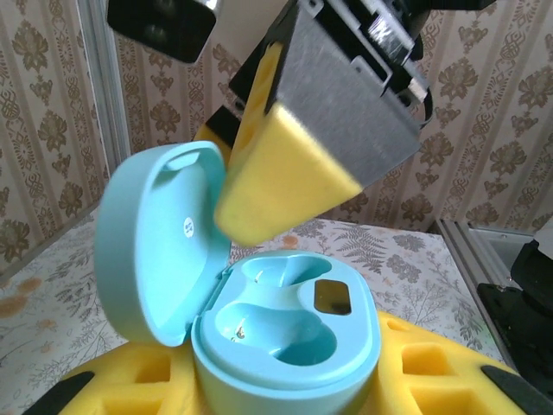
I'd like the distance from the camera to the teal charging case seen at (285, 346). Answer in cm.

7 cm

Estimate how far the spot at pixel (316, 150) lies from the teal charging case seen at (285, 346) in the physical scene. Answer in cm.

5 cm

Please identify which of the spot at pixel (44, 386) and the spot at pixel (60, 274) is nearest the camera.

the spot at pixel (44, 386)

Estimate depth: the spot at pixel (145, 365). Answer in cm.

7 cm

Between the spot at pixel (37, 180) and the spot at pixel (302, 187), what's closest to the camera?

the spot at pixel (302, 187)

Find the depth of the spot at pixel (316, 150). Answer in cm.

9 cm

